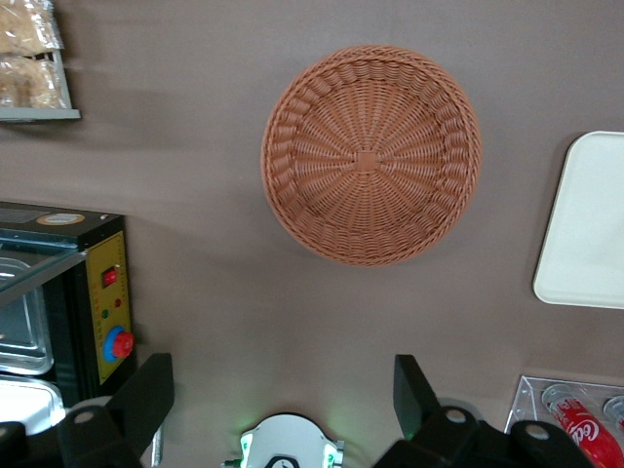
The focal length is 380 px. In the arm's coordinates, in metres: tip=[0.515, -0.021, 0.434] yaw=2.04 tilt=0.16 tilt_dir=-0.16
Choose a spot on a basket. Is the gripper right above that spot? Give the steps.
Basket: at (371, 145)
Spot straight below the gripper: (330, 192)
Offset right in the picture ≈ 0.059 m
Offset up in the picture ≈ 0.069 m
Picture right, in the arm's axes = (cos(yaw), sin(yaw)) = (cos(2.04), sin(2.04)) = (-0.452, 0.892)
Picture up, in the arm's axes = (-sin(yaw), cos(yaw)) = (-0.892, -0.452)
Move = offset right × picture right + offset up × picture up = 0.059 × (-0.452, 0.892) + 0.069 × (-0.892, -0.452) = (-0.088, 0.021) m
Target = tip + move = (0.515, -0.021) + (-0.088, 0.021) = (0.427, 0.000) m
Distance to move = √((-0.088)² + 0.021²) = 0.090 m
Lined up (within 0.02 m)? 0.090 ≥ 0.02, so no
